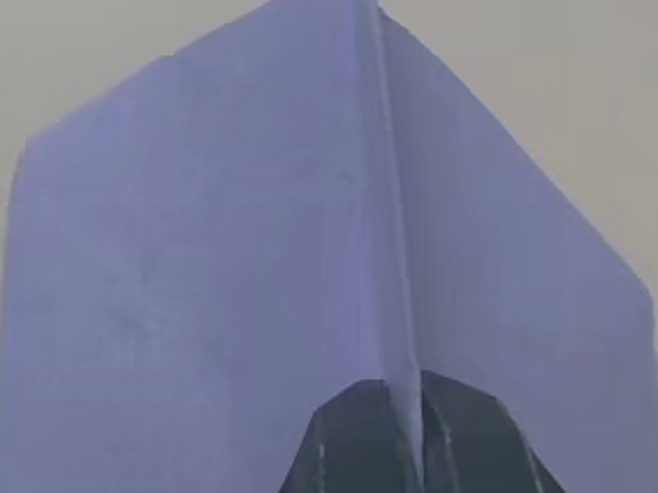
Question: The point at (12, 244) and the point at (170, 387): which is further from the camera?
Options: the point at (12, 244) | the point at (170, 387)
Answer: the point at (12, 244)

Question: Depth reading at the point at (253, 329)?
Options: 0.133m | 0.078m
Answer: 0.133m

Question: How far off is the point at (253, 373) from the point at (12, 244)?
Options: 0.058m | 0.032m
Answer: 0.058m

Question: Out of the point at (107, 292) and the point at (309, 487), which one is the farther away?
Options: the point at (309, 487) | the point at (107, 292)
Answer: the point at (107, 292)

